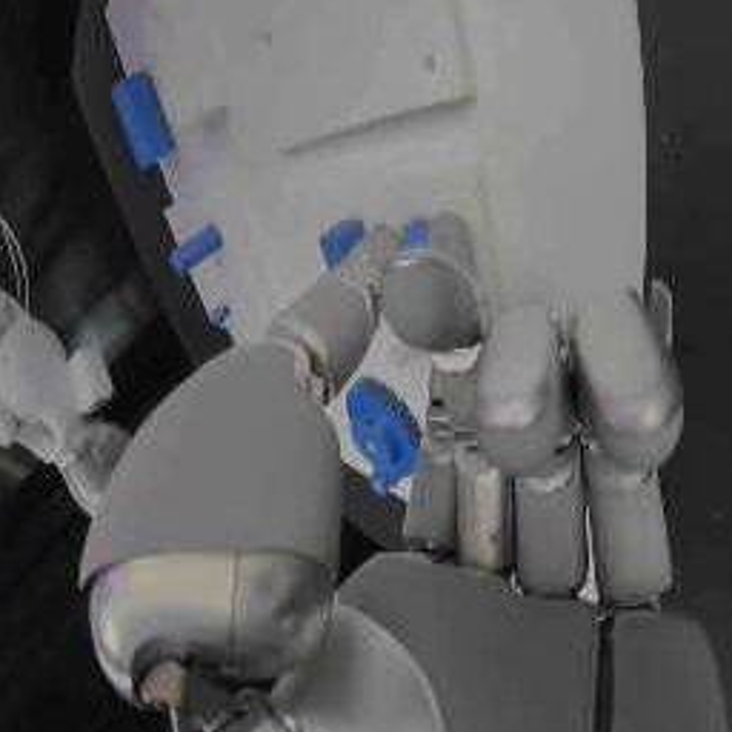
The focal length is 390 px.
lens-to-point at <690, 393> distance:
0.113 metres
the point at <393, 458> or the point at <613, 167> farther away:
the point at <393, 458>
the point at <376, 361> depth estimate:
0.228 metres
